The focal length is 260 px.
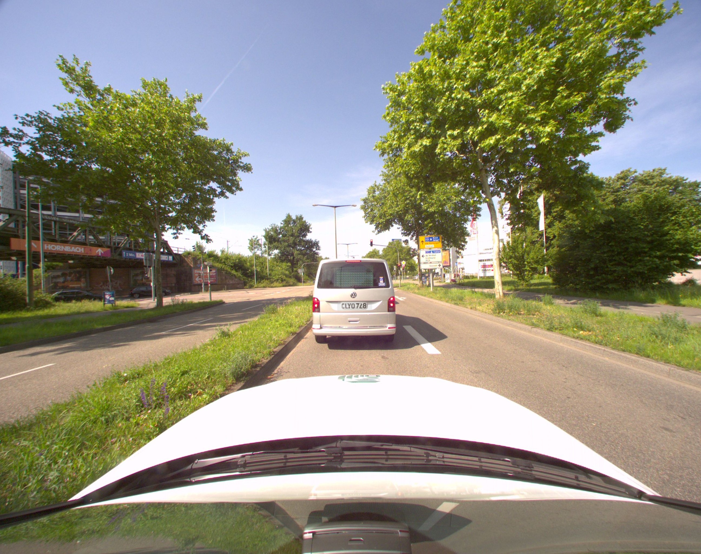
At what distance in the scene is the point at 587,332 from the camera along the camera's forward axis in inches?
224

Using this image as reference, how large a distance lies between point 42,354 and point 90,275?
44.2m

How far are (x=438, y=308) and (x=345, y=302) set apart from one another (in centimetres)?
808

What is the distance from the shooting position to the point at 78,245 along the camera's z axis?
29.7m

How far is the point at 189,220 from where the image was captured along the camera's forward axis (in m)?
19.2

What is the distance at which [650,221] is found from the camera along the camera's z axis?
1263 centimetres

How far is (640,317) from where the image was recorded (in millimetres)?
7629

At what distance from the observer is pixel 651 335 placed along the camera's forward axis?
5.37 meters

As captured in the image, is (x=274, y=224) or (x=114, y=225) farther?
(x=274, y=224)

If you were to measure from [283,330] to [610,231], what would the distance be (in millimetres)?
16306

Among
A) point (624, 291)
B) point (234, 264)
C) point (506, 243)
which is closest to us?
point (624, 291)

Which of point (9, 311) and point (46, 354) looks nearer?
point (46, 354)

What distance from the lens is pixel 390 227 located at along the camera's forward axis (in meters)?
29.3

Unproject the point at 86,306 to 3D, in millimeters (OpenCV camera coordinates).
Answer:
(-18466, 2130, 18002)

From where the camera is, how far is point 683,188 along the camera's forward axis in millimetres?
53913

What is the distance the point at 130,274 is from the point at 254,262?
24.7 m

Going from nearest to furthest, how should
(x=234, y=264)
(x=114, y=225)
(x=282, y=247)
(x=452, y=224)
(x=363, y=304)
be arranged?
1. (x=363, y=304)
2. (x=114, y=225)
3. (x=452, y=224)
4. (x=234, y=264)
5. (x=282, y=247)

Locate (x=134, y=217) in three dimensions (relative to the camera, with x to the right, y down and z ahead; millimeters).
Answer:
(-13253, -3424, 15732)

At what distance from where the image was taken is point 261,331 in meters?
6.26

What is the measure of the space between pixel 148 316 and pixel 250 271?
43341 millimetres

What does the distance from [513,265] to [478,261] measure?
630 inches

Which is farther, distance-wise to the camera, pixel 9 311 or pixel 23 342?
pixel 9 311

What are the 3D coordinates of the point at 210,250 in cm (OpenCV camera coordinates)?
(-2789, -471, 5044)
